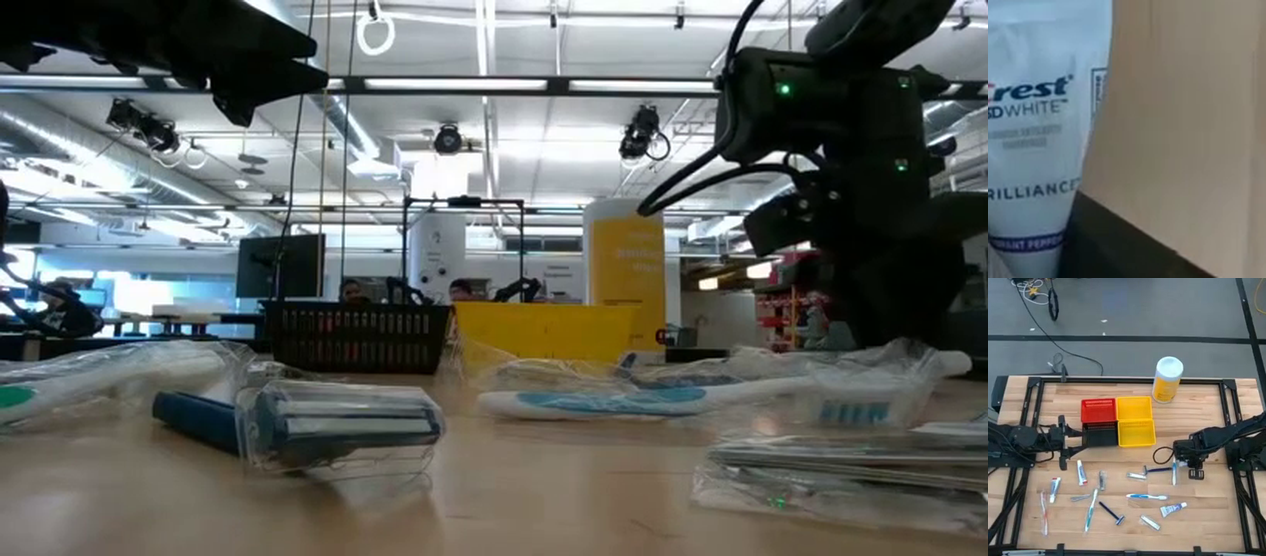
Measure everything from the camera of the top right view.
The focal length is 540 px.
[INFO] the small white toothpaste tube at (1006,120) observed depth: 3.4 inches
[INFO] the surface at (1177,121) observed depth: 4.7 inches
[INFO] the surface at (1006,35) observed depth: 3.3 inches
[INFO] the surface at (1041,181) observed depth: 3.5 inches
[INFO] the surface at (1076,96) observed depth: 3.5 inches
